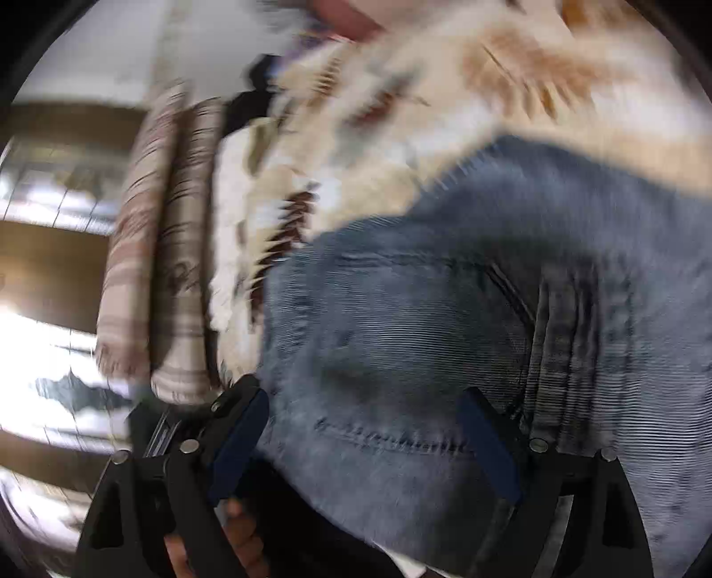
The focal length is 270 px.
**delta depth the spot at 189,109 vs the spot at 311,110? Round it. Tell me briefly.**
I'd say 9 cm.

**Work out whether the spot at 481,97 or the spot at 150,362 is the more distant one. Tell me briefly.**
That would be the spot at 150,362.

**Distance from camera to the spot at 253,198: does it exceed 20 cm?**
yes

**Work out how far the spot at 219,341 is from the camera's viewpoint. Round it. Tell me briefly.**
It's about 43 cm away.

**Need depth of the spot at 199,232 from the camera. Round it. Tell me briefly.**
Looks like 42 cm.

